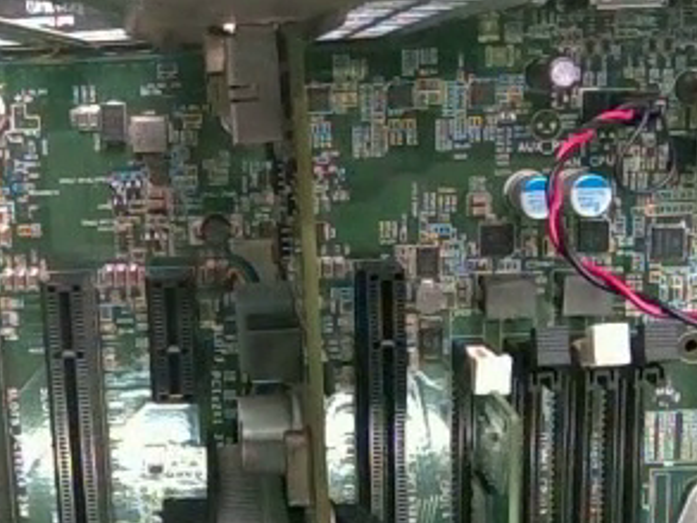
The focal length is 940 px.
[request] Range to point (127,79) (inches)? A rough figure will do. Digits only.
[reply] 7
[request] Estimate the camera's range to point (515,46). (in inches) A rough figure will do. Digits only.
[reply] 7
[request] Depth of point (636,200) from the viewer (inches)? A rough figure will do. Digits only.
[reply] 8
[request] Let me know the depth of point (407,360). (in inches) A rough figure will do. Digits only.
[reply] 7
[request] Tell me the distance between the camera and point (622,407). (in inches) A rough figure will do. Digits only.
[reply] 8
[request] How far is point (562,46) from where the picture was taken (inches)? A rough figure will do. Digits only.
[reply] 7
